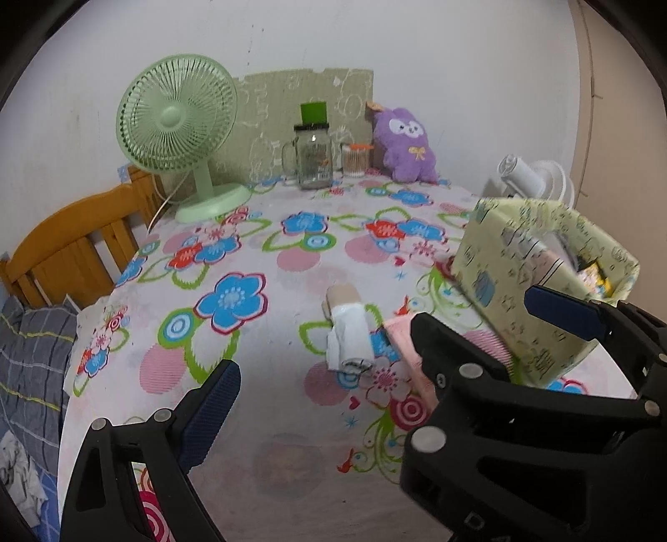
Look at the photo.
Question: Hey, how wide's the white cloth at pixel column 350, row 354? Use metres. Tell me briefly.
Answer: Something like 0.033 m.

